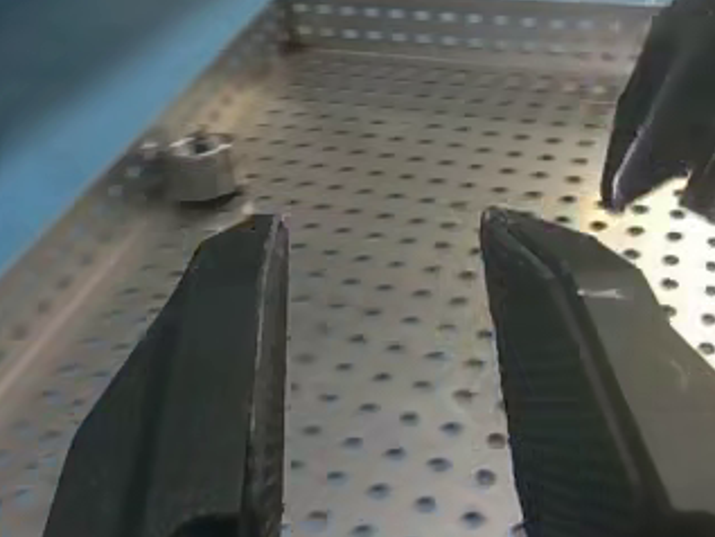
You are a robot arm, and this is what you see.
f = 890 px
**What's the distance to pixel 625,179 from the camera position (mm)?**
About 185 millimetres

**What distance separates pixel 607,57 from the camera (mm)?**
About 430 millimetres

**At what distance from the camera does pixel 316,181 appear (mm)?**
About 393 millimetres

